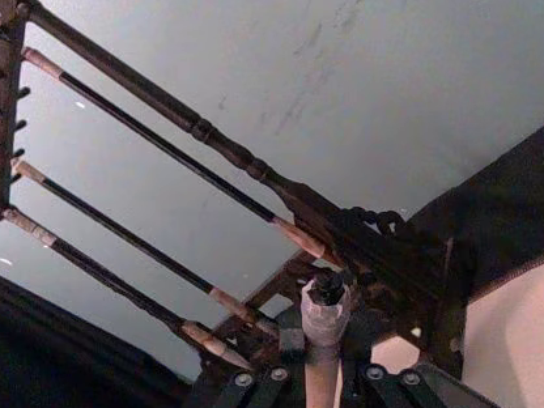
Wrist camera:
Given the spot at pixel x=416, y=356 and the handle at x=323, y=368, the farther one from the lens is the spot at pixel x=416, y=356.
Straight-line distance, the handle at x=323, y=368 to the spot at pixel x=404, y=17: 28.9cm.
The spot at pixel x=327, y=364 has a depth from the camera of 15.6cm.
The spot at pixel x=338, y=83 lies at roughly 43.0cm from the camera.
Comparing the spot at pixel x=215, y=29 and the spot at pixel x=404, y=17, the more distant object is the spot at pixel x=215, y=29.
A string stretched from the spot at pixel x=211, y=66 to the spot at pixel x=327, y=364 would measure 36.7cm.
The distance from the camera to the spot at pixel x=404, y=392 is 13.8cm.
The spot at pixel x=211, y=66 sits 47.1cm from the camera.
